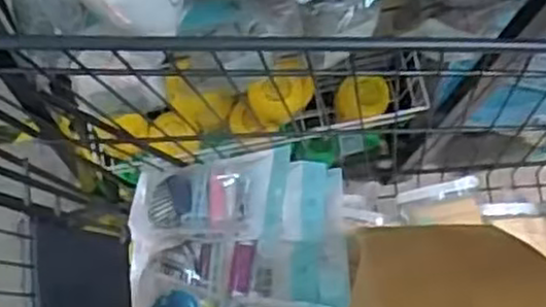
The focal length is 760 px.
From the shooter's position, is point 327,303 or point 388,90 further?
point 388,90

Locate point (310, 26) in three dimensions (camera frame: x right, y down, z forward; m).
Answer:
(0.034, -0.118, 0.719)

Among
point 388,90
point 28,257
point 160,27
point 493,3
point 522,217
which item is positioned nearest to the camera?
point 160,27

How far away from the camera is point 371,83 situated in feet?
3.339

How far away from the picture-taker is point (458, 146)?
4.685 ft

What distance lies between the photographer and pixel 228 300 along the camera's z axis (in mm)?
757

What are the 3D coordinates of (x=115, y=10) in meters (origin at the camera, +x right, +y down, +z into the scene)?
(-0.109, -0.098, 0.525)

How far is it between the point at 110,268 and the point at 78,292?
60 mm

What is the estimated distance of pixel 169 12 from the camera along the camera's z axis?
563mm

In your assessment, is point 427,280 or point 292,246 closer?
point 427,280

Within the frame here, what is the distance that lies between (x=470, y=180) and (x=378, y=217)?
0.101m

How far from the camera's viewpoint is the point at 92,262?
2.315 ft

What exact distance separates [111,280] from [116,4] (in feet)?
1.008

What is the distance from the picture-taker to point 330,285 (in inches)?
29.58

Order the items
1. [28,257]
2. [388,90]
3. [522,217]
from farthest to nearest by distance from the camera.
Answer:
1. [388,90]
2. [522,217]
3. [28,257]

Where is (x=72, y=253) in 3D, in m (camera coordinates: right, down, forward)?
(-0.184, 0.092, 0.683)

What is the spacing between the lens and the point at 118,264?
29.37 inches

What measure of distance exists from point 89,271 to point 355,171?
70.4 centimetres

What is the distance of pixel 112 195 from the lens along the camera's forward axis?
0.849 m

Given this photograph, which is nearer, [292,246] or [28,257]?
[28,257]

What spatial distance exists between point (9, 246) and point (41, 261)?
1.35 inches

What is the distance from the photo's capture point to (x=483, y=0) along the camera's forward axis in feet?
2.377

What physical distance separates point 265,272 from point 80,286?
0.625 feet
